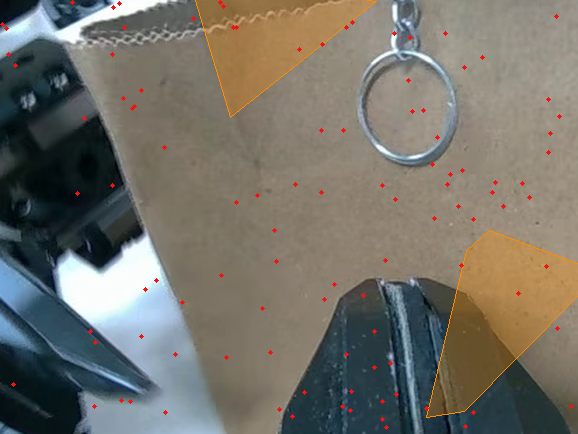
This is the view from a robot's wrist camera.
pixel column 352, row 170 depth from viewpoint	0.10 m.
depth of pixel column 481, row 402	0.06 m.
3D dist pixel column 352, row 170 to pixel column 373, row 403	0.05 m.
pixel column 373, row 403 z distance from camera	0.06 m.
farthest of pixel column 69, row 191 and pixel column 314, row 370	Pixel column 69, row 191.
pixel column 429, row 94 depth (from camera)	0.09 m.
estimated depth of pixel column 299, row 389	0.07 m.
